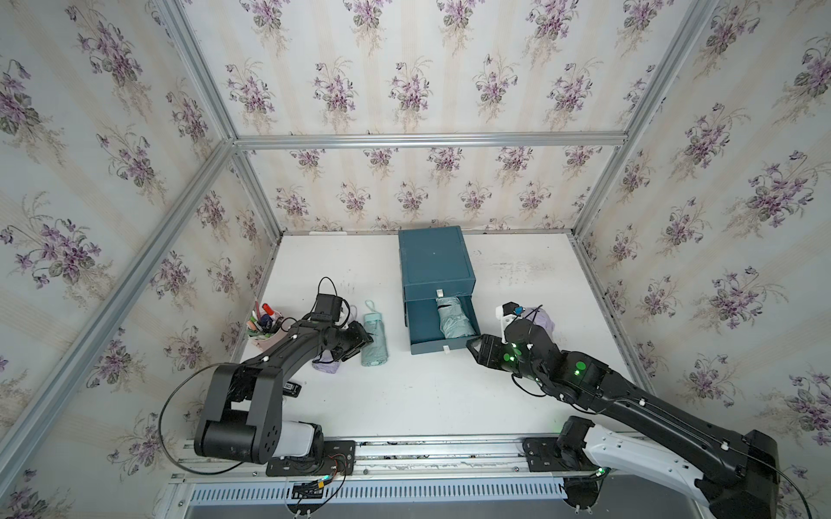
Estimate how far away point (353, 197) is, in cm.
115.6
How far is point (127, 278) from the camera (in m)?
0.604
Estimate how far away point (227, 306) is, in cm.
97.2
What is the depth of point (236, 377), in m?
0.469
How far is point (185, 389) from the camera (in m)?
0.427
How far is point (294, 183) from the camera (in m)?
1.103
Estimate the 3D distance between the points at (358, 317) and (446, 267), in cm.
34.5
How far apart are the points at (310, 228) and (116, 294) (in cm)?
71.0
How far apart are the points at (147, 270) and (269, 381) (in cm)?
40.6
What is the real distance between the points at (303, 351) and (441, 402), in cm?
42.6
